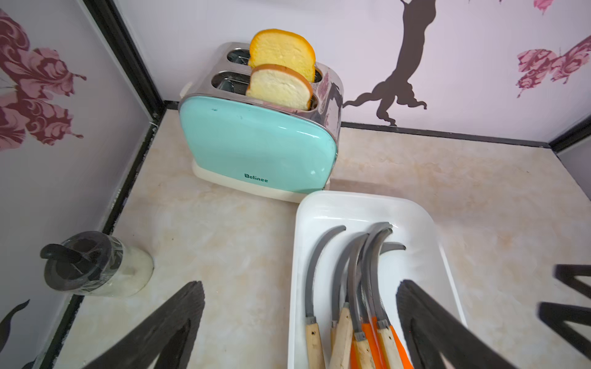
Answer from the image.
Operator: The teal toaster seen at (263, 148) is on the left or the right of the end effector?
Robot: left
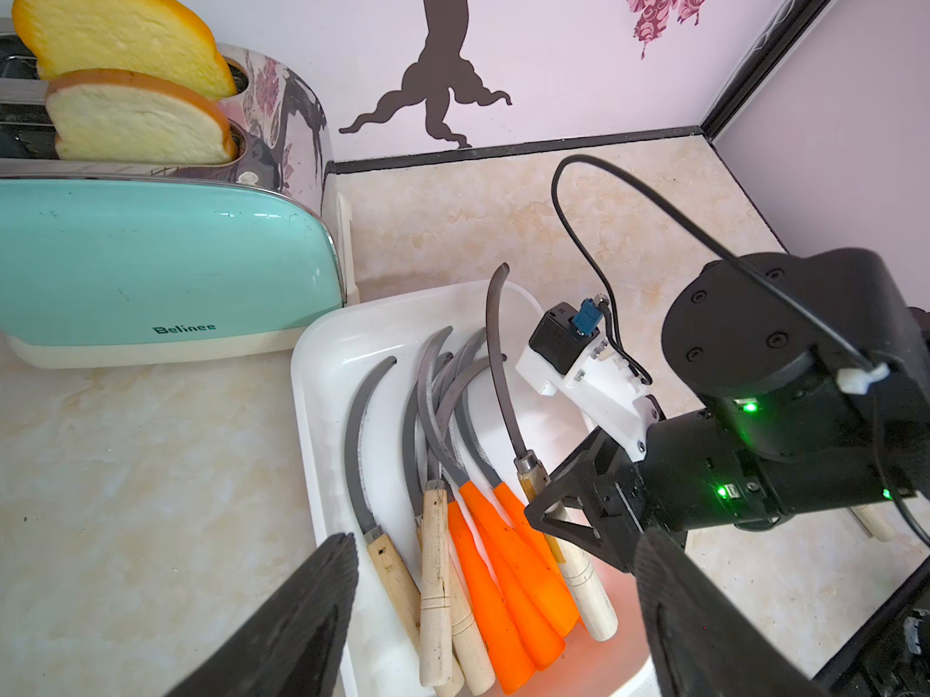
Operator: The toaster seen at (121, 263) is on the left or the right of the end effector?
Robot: left
